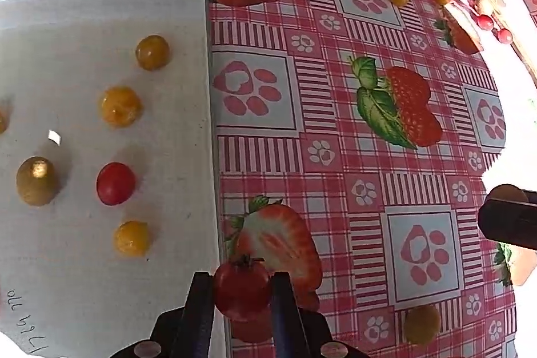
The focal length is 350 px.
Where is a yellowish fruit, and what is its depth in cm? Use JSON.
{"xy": [119, 104], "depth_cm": 19.2}
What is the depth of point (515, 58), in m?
0.333
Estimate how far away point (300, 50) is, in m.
0.256
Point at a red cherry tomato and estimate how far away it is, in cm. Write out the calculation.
Location: (116, 182)
Opposite edges: (99, 199), (130, 168)
Apparent span = √((130 − 99)² + (199 − 168)²) = 44 px
True span ≈ 2.4 cm
Depth = focal length × true span ÷ apparent span = 350 × 2.4 ÷ 44 = 19.1 cm
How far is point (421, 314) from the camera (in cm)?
20.2
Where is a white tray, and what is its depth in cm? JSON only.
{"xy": [40, 55], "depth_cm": 21.0}
